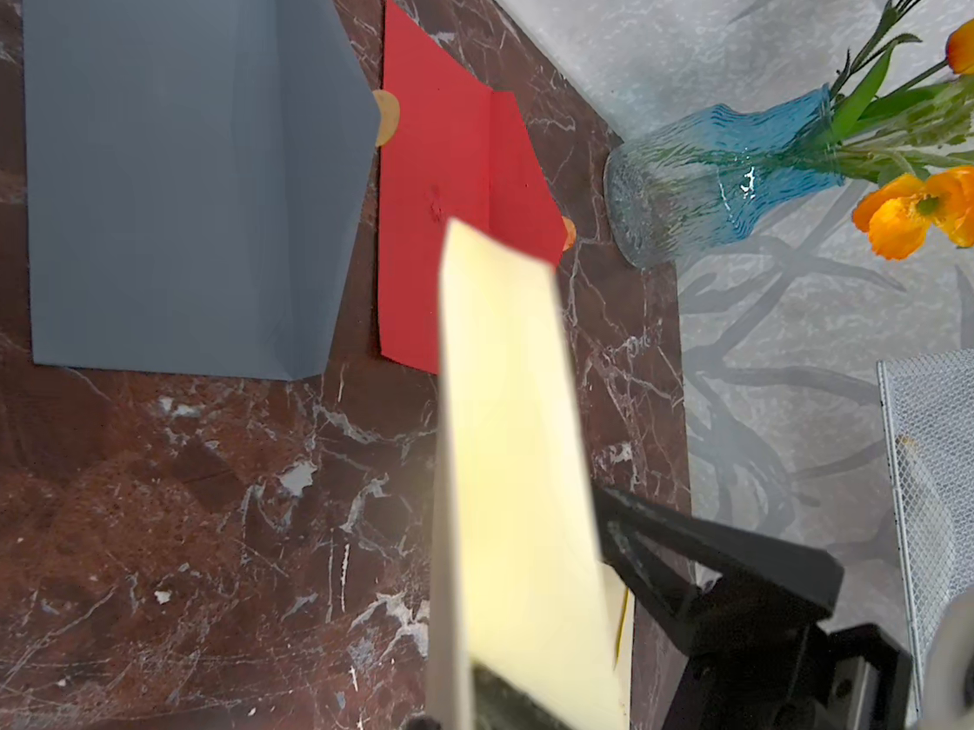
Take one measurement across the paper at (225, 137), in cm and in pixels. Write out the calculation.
Actual size ≈ 13.9 cm
Endpoints: (27, 141), (375, 134)
Apparent size = √((375 − 27)² + (141 − 134)²) = 348 px
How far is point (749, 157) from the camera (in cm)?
53.6
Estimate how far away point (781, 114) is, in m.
0.526
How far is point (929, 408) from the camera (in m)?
0.610
